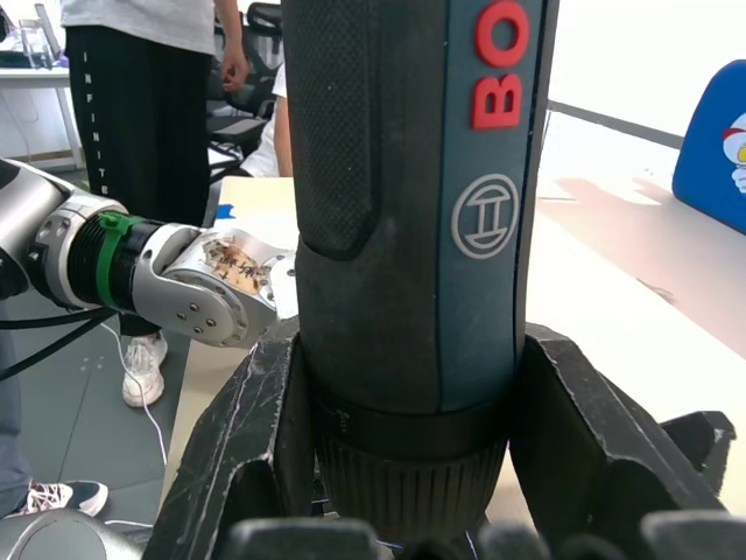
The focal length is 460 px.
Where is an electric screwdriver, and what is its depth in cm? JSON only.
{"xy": [417, 96], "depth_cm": 5.4}
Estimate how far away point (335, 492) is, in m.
0.085
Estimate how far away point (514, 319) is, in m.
0.069
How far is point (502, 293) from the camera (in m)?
0.065
